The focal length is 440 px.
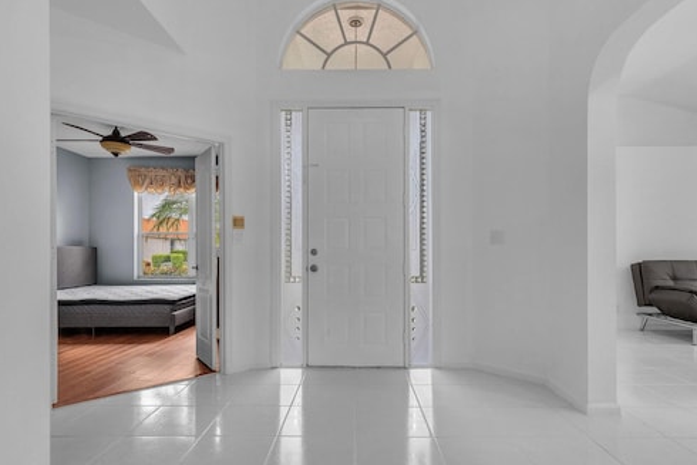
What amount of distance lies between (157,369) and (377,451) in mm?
2569

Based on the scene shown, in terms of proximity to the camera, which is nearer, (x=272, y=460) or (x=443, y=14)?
(x=272, y=460)

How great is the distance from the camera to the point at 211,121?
3.82 meters

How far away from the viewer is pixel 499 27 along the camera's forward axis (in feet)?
12.5

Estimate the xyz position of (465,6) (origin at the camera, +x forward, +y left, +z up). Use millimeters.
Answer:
(4030, -1057, 2019)

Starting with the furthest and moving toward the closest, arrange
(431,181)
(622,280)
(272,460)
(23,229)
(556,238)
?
(622,280)
(431,181)
(556,238)
(272,460)
(23,229)

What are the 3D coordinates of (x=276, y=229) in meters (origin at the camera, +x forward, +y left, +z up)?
(4.03, 0.65, 0.02)

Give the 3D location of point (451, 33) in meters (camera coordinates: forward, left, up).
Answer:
(4.04, -0.93, 1.78)

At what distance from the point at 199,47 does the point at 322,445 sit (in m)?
3.24

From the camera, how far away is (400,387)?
11.2 ft

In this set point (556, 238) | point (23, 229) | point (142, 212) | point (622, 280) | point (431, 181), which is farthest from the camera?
point (142, 212)

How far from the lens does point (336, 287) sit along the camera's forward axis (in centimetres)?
405

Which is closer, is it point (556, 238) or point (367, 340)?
point (556, 238)

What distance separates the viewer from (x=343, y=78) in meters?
4.06

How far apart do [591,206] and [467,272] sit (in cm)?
129

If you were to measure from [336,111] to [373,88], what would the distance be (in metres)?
0.39

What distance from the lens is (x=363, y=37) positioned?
4206 millimetres

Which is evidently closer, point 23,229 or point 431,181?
point 23,229

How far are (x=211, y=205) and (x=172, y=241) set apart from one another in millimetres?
4159

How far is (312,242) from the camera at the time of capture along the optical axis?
13.4 ft

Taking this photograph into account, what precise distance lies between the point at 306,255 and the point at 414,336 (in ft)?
6.38

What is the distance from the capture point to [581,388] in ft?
9.54

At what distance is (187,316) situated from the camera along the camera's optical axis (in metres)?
5.80
